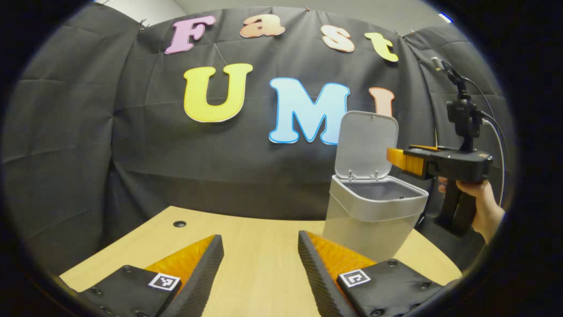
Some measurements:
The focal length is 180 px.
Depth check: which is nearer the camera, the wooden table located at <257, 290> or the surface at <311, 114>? wooden table located at <257, 290>
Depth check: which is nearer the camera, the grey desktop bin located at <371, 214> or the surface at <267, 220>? grey desktop bin located at <371, 214>
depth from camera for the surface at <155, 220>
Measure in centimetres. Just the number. 53.2
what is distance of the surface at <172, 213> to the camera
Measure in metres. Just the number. 0.635
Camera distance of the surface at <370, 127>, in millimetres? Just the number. 459
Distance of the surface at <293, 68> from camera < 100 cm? Yep.
